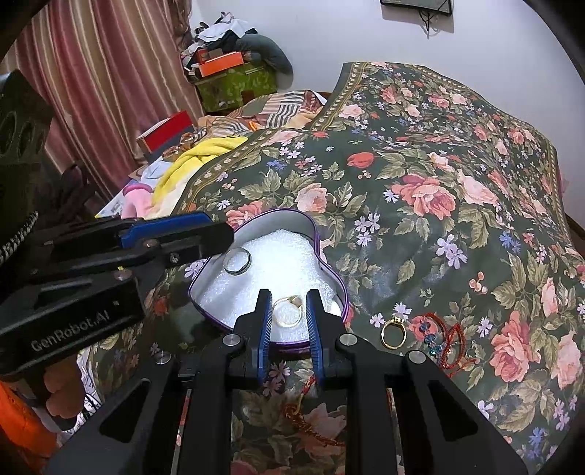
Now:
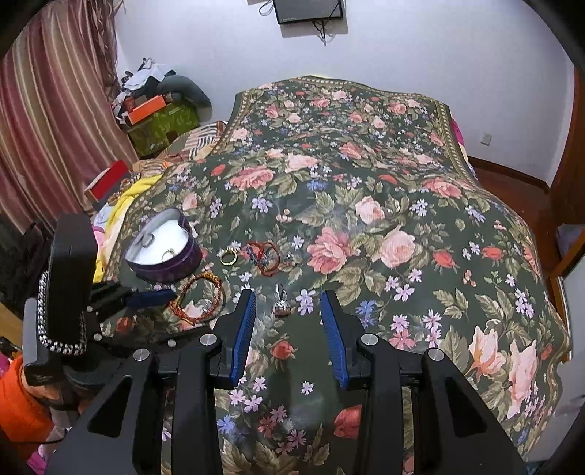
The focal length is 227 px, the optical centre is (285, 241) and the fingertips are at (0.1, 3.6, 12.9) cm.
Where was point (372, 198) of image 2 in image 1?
[552, 280]
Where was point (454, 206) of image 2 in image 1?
out of view
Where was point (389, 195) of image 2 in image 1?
[560, 278]
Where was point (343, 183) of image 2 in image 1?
[533, 251]
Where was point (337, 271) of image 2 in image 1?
[519, 382]
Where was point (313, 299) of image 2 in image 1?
[490, 417]
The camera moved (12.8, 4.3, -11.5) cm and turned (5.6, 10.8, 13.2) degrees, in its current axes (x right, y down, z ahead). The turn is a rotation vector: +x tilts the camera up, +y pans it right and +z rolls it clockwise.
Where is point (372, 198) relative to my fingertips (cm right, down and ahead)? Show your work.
Match in image 1: (552, 280)
Lens distortion: too large to triangulate
Depth ≈ 24.8 cm
Right of the camera ≈ 10.3 cm
Down from the camera ≈ -5.1 cm
Offset = (right, down, depth) - fingertips = (10.3, -5.1, 24.8) - (0.1, 3.6, 12.9) = (10.2, -8.7, 11.9) cm
Between the fingers? no
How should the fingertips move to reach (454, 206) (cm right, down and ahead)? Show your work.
Match in image 1: out of view, so can't triangulate
Depth ≈ 19.3 cm
Right of the camera ≈ 18.4 cm
Down from the camera ≈ -3.8 cm
Offset = (right, down, depth) - fingertips = (18.4, -3.8, 19.3) - (0.1, 3.6, 12.9) = (18.3, -7.4, 6.4) cm
Between the fingers? no
